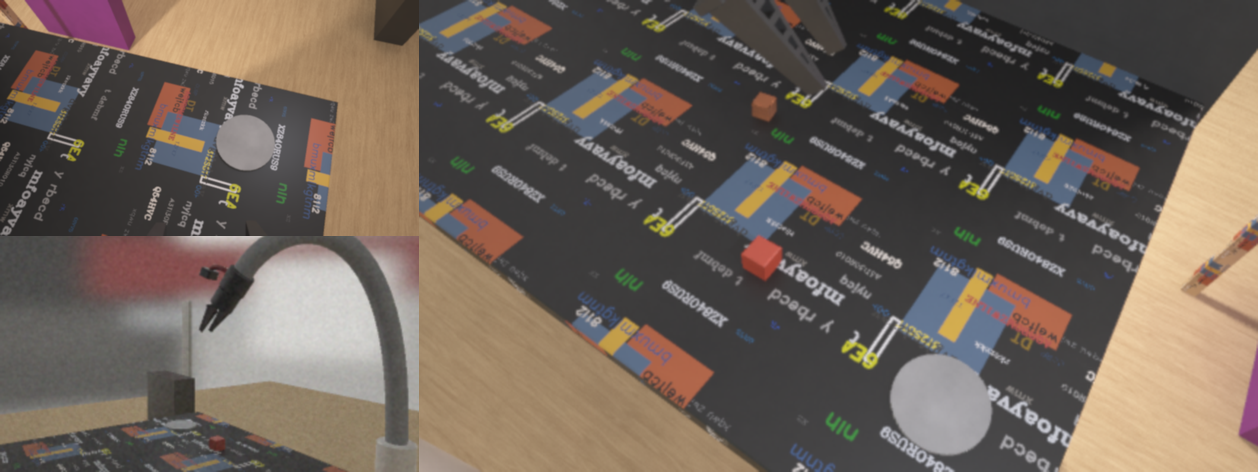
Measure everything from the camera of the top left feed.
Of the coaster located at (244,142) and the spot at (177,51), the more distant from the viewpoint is the spot at (177,51).
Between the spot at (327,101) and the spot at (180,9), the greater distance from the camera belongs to the spot at (180,9).
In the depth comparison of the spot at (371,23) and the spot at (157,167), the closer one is the spot at (157,167).
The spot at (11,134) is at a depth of 45.2 cm.
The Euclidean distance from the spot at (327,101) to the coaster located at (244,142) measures 16.2 cm.
